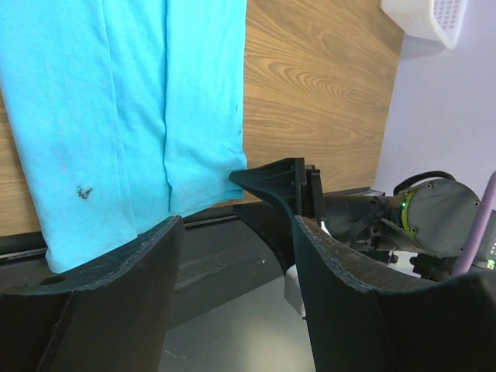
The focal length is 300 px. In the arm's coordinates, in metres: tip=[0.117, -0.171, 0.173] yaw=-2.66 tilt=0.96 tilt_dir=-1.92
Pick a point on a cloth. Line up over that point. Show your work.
Cloth: pixel (88, 67)
Where the gripper would land: (100, 169)
Offset right in the picture ≈ 0.002 m
Offset up in the picture ≈ 0.082 m
Picture right, in the arm's axes = (cos(yaw), sin(yaw)) = (cos(-2.66), sin(-2.66)) = (-0.886, -0.463)
Picture up, in the arm's axes = (-sin(yaw), cos(yaw)) = (0.463, -0.886)
Move = offset right × picture right + offset up × picture up = 0.002 × (-0.886, -0.463) + 0.082 × (0.463, -0.886) = (0.036, -0.074) m
Goal = tip + move = (0.117, -0.171) + (0.036, -0.074) = (0.153, -0.245) m
Length of the move = √(0.036² + (-0.074)²) = 0.082 m
Lined up before moving (within 0.02 m)? 0.082 ≥ 0.02, so no
